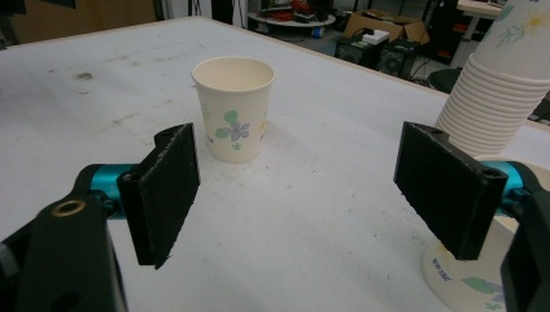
true width of the paper cup at (234,78) (centimetres) ... 5.6
distance camera to the paper cup at (234,78) (centimetres) ... 27.3
